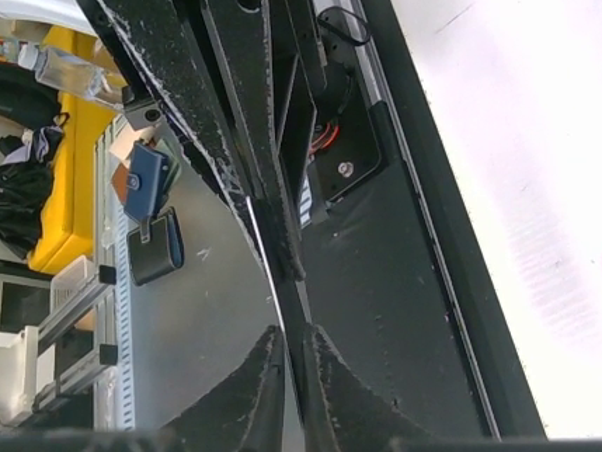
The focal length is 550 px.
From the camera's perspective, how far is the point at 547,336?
13.06 inches

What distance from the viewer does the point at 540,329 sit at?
337 millimetres

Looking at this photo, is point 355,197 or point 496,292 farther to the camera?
point 355,197

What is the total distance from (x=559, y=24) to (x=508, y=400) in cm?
25.4

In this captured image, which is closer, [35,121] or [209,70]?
[209,70]

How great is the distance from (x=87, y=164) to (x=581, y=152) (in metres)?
2.355

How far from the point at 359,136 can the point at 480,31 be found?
12.3 centimetres

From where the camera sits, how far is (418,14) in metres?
0.483

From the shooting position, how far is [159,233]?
683mm

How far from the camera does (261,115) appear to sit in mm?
154

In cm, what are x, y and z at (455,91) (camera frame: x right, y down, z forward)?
(11.9, -10.3, 43.3)

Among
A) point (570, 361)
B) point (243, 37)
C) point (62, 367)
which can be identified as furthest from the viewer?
point (62, 367)

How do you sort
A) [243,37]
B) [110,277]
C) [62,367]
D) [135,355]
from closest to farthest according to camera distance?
[243,37] → [135,355] → [110,277] → [62,367]

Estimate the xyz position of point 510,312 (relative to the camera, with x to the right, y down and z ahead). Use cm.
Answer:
(13.7, 5.7, 35.4)

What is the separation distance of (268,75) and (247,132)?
0.056 feet

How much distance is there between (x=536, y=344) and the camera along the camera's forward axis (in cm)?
33.5

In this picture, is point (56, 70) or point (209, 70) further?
point (56, 70)

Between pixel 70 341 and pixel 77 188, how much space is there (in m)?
1.597

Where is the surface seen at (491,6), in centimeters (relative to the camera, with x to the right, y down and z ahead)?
(14.4, -16.6, 42.7)

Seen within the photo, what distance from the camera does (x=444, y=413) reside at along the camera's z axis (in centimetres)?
36.6

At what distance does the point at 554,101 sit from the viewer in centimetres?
36.9

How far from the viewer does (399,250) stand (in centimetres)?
43.0

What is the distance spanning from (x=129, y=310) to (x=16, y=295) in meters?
2.176
